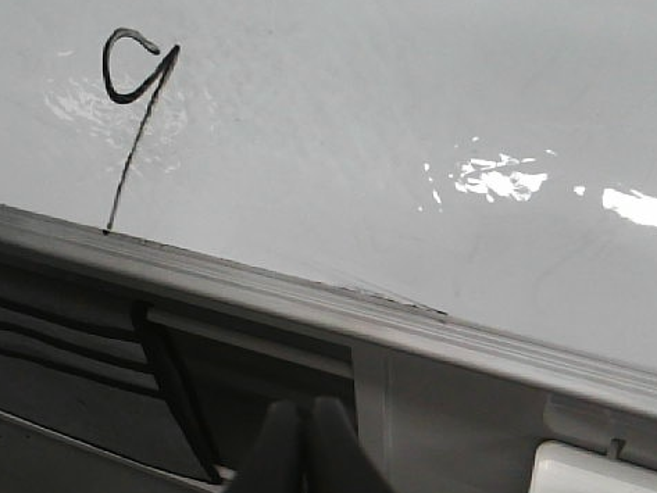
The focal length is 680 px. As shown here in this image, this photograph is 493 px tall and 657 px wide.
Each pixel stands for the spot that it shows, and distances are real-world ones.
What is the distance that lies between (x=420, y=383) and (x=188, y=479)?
1.253ft

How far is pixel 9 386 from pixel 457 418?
1.516 feet

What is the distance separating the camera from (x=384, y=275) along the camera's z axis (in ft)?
0.971

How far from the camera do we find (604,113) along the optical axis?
0.851 feet

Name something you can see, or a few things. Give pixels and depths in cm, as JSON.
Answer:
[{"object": "whiteboard", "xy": [409, 74], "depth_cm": 28.0}, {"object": "pen tray", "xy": [560, 472], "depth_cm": 39.0}, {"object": "edge rail", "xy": [272, 295], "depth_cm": 31.1}]

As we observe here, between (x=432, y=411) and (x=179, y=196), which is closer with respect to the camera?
(x=179, y=196)

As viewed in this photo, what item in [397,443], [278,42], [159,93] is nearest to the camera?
[278,42]

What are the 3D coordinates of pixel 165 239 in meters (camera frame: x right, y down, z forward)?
(-0.079, -0.003, 0.328)

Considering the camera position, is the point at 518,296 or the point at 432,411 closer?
the point at 518,296

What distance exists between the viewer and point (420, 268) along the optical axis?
29.1 centimetres

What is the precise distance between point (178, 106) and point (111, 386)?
31.6 centimetres

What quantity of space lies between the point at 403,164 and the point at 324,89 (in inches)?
1.85

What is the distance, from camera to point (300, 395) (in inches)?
18.67

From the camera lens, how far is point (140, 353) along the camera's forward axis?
487mm

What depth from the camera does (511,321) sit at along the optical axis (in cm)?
28.2

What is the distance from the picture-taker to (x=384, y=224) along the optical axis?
29.3cm

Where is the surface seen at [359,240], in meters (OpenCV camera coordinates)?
(0.013, -0.002, 0.297)

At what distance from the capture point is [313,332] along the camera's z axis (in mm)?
316
